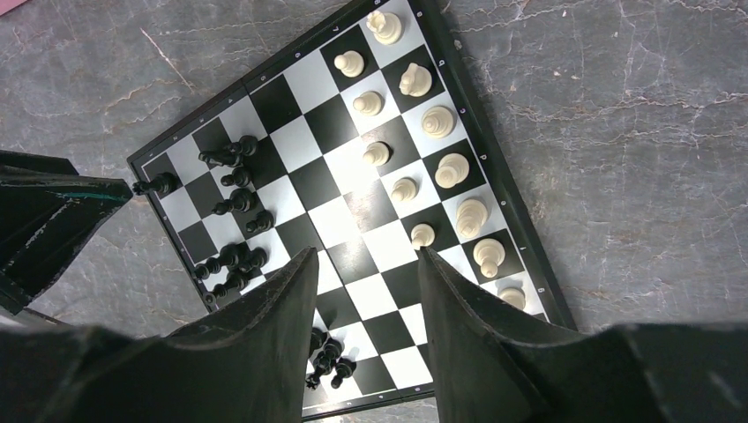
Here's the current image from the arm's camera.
Question: Compute the distance along the gripper's forward axis from the finger tips to the black pawn located at [263, 222].
Options: 0.205 m | 0.098 m
Answer: 0.098 m

Question: Would a move to the left bring the gripper in line with the black pawn located at [263, 222]?
Options: Yes | No
Answer: Yes

Question: How much reach is still needed along the approach axis to get level with the board located at [323, 193]?
Options: 0.051 m | 0.220 m | 0.106 m | 0.025 m
Answer: 0.106 m

Question: The board located at [323, 193] is to the right of the end effector, true?
Options: Yes | No
Answer: No

